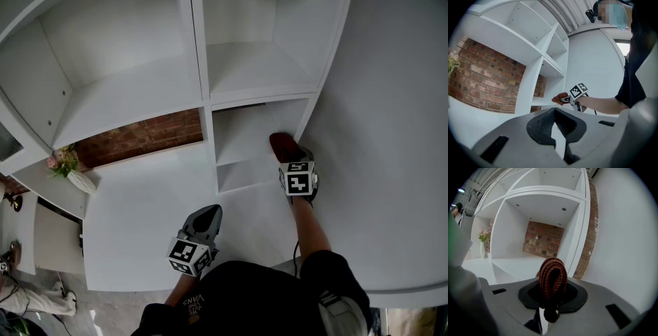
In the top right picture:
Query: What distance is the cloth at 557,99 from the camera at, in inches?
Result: Roughly 14.5 inches.
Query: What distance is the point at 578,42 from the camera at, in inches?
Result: Roughly 36.0 inches.
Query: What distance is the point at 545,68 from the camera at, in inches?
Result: Roughly 14.2 inches.
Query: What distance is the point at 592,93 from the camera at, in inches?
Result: Roughly 21.7 inches.
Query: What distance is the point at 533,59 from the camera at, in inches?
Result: Roughly 11.4 inches.
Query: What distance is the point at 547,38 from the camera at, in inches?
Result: Roughly 10.7 inches.
